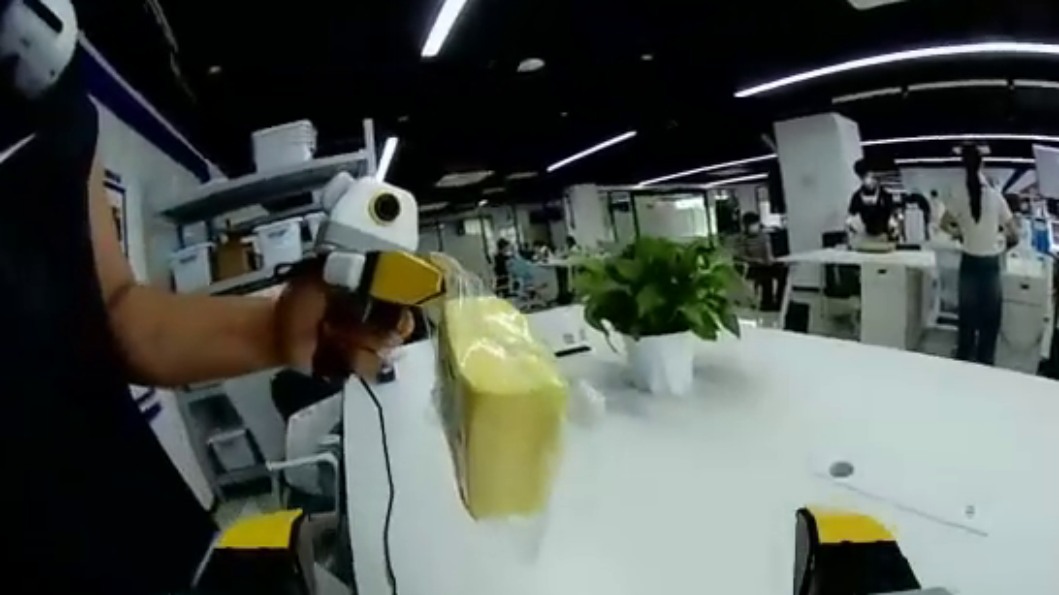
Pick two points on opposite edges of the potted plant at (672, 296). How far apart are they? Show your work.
Actual size ≈ 25.9 cm
Opposite edges: (623, 336), (724, 256)
Size in pixels = √((724 − 623)² + (336 − 256)²) = 129 px
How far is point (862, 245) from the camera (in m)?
2.98
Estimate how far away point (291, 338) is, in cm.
27.6
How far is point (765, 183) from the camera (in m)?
5.13
